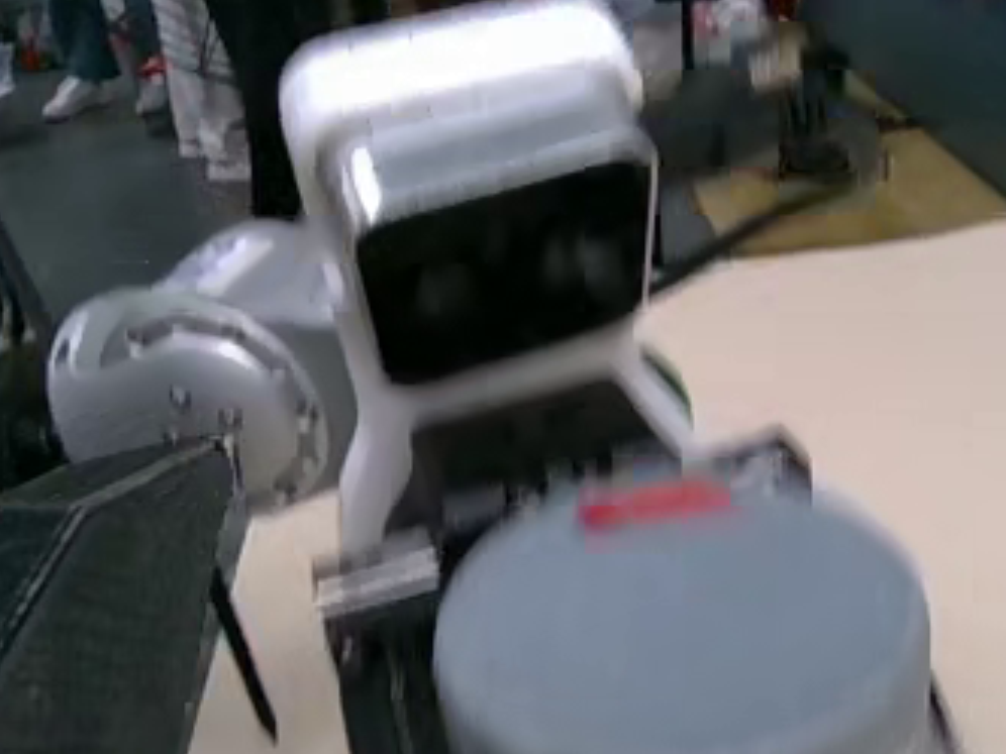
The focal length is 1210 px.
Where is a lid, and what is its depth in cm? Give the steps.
Location: (683, 661)
Edges: (437, 679), (927, 649)
Apparent span = sqrt((927 - 437)^2 + (679 - 649)^2) = 491 px
Real span ≈ 4.3 cm
Depth = focal length * real span / apparent span = 1210 * 4.3 / 491 = 10.6 cm
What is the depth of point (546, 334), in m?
0.18
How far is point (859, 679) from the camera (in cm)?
9.9
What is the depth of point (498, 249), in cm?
16.4
